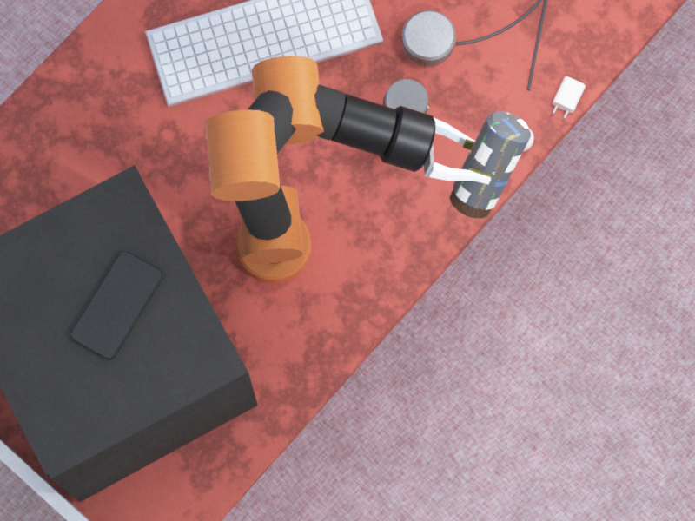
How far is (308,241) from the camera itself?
285.4cm

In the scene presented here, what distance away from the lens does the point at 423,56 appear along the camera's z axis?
2.925 m

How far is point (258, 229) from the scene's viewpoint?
2644mm

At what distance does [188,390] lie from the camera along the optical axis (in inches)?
100.12

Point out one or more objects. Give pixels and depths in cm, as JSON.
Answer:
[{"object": "keyboard", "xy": [254, 37], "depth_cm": 295.4}, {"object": "plug", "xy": [568, 95], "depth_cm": 292.5}]

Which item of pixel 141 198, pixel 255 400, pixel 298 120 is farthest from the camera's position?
pixel 255 400

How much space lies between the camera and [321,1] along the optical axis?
9.729 ft

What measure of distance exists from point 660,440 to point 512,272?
44.0cm

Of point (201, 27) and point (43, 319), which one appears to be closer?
point (43, 319)

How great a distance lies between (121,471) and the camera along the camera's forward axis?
2741 mm

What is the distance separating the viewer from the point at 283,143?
95.62 inches

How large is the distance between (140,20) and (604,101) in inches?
46.34

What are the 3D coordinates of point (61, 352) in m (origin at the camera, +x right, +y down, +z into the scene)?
(-0.395, 0.126, 2.555)

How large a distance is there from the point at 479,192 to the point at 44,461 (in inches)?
27.46

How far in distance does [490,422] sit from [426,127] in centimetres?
124.7

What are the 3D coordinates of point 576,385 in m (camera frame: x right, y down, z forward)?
(0.450, 0.247, 3.642)

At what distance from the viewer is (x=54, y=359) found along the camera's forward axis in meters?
2.553

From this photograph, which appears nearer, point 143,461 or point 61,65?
point 143,461
